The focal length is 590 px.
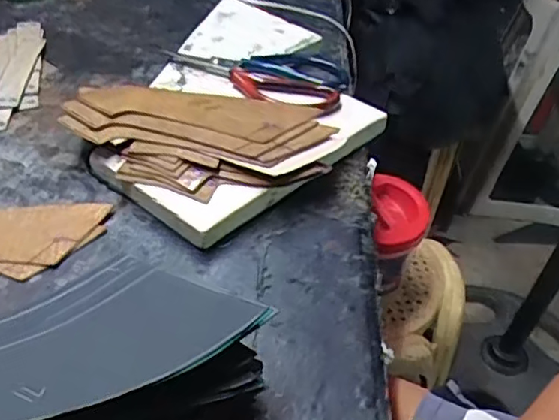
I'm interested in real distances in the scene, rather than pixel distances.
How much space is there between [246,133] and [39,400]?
0.262 meters

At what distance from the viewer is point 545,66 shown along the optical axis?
1417 millimetres

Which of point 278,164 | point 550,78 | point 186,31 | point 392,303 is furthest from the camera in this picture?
point 550,78

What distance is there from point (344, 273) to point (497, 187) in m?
1.353

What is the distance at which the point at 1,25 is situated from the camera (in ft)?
2.160

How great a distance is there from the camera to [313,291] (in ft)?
1.307

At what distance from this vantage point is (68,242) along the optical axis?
41.2cm

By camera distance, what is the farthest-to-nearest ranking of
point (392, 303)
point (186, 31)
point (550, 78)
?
point (550, 78)
point (392, 303)
point (186, 31)

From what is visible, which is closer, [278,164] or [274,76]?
[278,164]

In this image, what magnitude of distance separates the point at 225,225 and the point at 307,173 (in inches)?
2.97

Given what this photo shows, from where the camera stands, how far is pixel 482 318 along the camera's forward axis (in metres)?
1.377

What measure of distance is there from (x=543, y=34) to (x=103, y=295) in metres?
1.318

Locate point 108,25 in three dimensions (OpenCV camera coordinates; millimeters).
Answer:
(-191, -204, 671)

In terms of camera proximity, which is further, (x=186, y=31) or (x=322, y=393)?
(x=186, y=31)

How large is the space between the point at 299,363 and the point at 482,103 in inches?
44.62

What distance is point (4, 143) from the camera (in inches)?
19.56

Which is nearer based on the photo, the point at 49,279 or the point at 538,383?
the point at 49,279

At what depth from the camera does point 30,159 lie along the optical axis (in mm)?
484

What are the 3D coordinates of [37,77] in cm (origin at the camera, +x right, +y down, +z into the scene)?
(-23.2, -12.6, 57.2)

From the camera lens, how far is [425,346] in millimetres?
796

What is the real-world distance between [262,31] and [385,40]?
60.9 cm

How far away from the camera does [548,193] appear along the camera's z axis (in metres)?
1.750

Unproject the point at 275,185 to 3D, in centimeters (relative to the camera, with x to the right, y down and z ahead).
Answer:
(-0.3, -1.7, 44.3)
